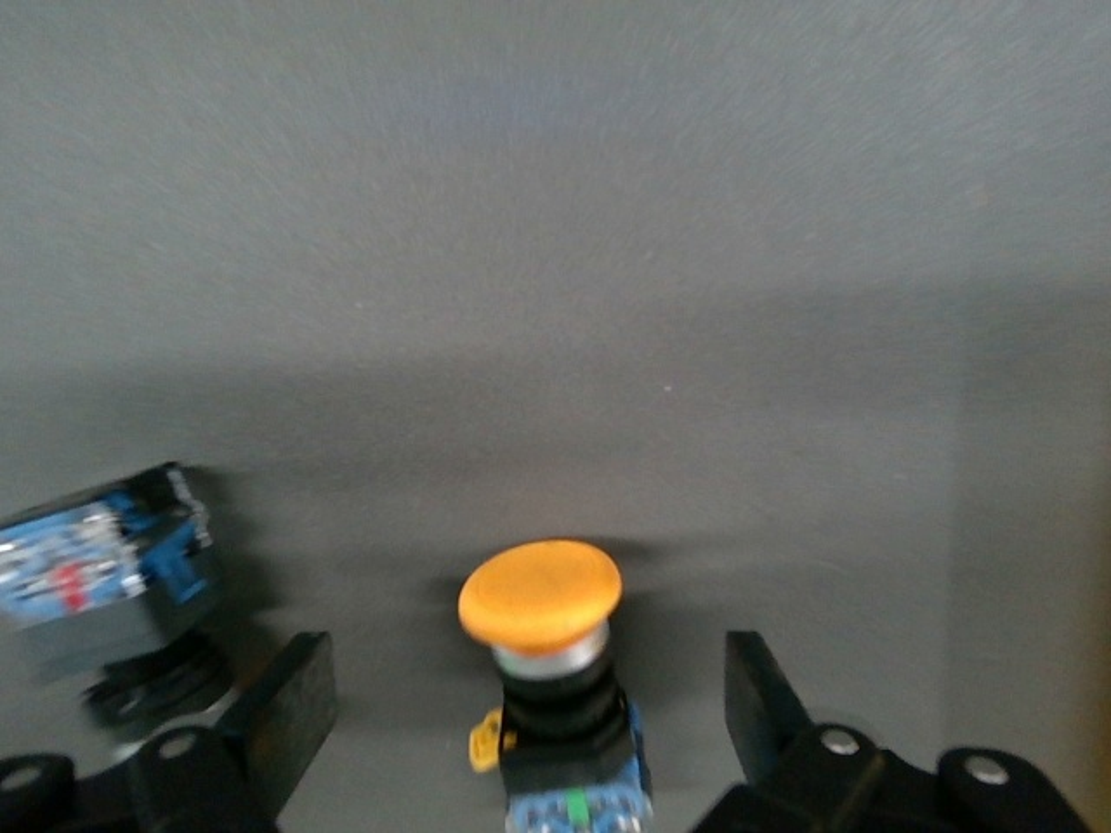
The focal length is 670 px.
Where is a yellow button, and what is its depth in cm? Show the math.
Position in the image: (542, 594)
Edges: (460, 596), (618, 596)
Apparent span = 618 - 460 = 158 px
Physical span: about 3.9 cm
Distance from the camera = focal length * physical span / apparent span = 670 * 3.9 / 158 = 16.5 cm
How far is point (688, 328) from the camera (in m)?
0.164
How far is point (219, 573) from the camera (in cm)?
17.7
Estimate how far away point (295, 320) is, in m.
0.165
